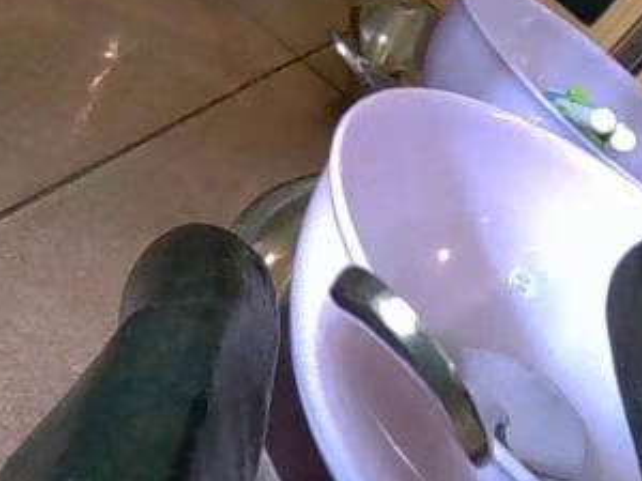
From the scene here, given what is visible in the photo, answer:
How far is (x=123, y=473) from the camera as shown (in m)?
0.062

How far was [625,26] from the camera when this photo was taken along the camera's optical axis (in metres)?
0.394

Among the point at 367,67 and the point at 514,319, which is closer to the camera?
the point at 514,319

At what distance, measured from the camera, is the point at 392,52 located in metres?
0.316

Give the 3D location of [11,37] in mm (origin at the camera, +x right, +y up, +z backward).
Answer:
(-86, 57, -247)

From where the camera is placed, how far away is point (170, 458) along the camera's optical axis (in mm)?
64

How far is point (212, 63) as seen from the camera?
30.4cm

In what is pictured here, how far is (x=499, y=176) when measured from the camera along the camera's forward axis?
0.225 m

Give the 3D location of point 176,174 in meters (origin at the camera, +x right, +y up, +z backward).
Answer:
(-0.040, 0.019, -0.246)

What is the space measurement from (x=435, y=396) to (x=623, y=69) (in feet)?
0.955

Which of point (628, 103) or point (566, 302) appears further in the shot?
point (628, 103)

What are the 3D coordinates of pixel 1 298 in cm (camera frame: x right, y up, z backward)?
(-6.5, -1.2, -18.2)

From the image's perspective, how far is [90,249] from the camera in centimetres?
20.6

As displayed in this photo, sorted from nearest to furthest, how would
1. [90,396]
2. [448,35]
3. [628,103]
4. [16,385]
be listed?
[90,396] → [16,385] → [448,35] → [628,103]

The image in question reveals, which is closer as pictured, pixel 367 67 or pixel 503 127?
pixel 503 127

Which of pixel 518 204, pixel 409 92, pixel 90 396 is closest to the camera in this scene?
pixel 90 396

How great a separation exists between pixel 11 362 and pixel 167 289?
98 millimetres

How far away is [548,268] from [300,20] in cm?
18.6

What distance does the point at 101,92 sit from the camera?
0.254m

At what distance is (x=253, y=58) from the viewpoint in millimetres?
325

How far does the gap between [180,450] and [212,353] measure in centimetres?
1.2

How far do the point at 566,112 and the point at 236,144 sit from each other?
105 mm
